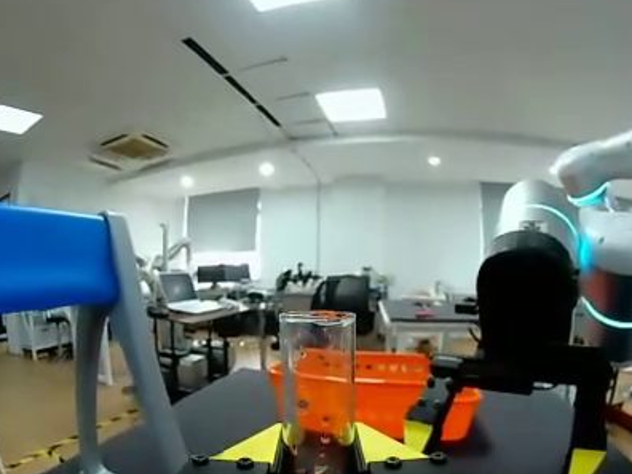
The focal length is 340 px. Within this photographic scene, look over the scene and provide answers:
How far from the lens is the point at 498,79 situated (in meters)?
2.356

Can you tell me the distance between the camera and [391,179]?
5.275 m

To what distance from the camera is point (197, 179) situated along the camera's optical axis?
5.162 meters

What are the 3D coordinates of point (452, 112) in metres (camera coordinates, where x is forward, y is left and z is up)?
(3.118, -1.362, 1.325)

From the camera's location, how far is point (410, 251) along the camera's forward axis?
5052 mm

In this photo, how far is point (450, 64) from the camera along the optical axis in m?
2.312

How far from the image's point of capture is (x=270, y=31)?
80.42 inches

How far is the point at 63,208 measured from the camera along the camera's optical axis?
380.7 centimetres

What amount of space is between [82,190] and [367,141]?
4.028 meters

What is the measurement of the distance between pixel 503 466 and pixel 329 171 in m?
4.961

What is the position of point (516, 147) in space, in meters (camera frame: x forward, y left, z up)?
(3.481, -2.361, 1.181)

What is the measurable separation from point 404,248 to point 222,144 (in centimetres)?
302.5

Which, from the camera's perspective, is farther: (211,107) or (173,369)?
(211,107)

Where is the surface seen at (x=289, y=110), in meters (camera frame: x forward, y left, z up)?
(3.319, 0.264, 1.308)

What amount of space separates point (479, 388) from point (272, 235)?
18.253ft

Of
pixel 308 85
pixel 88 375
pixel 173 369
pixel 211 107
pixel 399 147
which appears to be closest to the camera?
pixel 88 375

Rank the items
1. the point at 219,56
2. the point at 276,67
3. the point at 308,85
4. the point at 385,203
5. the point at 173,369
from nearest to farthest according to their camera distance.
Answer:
1. the point at 173,369
2. the point at 219,56
3. the point at 276,67
4. the point at 308,85
5. the point at 385,203

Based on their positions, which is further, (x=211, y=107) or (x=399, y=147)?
(x=399, y=147)

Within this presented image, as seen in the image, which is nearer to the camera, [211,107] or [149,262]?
[149,262]

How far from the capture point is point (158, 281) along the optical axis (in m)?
2.045

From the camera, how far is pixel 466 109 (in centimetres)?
300.0

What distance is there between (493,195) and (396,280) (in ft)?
7.006

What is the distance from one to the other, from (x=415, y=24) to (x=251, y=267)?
4612 millimetres
